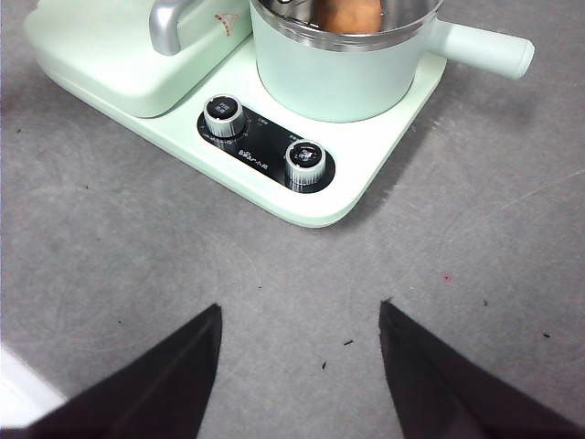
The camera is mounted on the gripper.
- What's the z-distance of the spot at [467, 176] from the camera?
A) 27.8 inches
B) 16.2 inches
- B
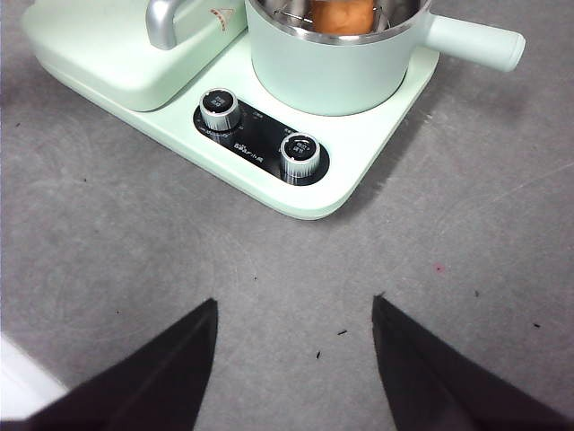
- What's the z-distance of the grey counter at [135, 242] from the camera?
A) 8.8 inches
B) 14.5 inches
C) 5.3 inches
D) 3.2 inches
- B
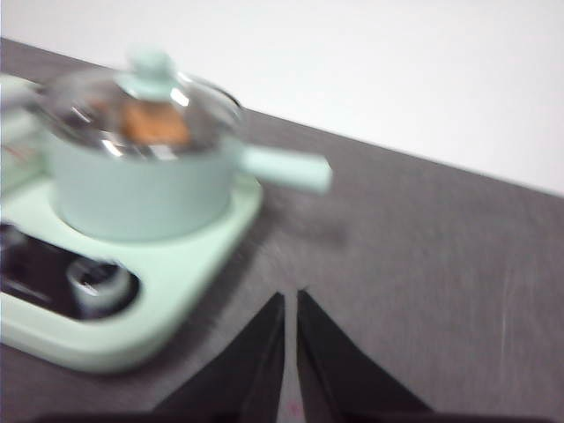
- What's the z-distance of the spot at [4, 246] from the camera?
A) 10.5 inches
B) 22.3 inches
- A
